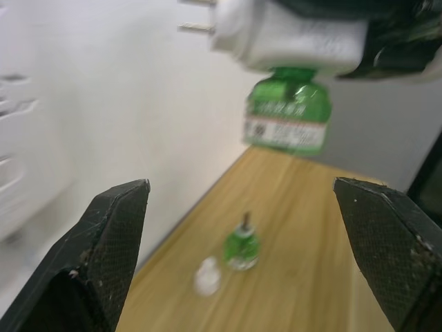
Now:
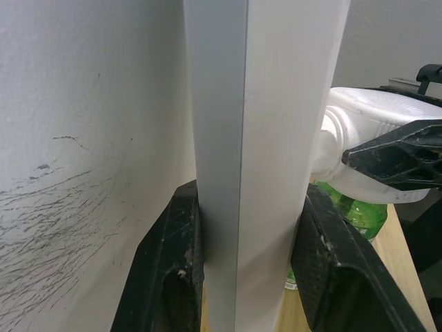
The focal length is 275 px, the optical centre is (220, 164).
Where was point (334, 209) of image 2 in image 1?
on the gripper
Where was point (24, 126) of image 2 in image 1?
out of view
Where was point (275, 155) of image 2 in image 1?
out of view
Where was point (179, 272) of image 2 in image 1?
on the gripper
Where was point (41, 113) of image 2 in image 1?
out of view
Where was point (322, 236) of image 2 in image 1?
on the gripper
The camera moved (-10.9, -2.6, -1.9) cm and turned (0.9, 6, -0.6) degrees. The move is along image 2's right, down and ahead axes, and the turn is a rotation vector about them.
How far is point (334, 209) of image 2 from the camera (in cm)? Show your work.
In image 1: it moves with the camera, so can't triangulate
Depth ≈ 7.0 cm
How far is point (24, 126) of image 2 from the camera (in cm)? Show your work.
In image 1: out of view, so can't triangulate
Depth ≈ 6.8 cm
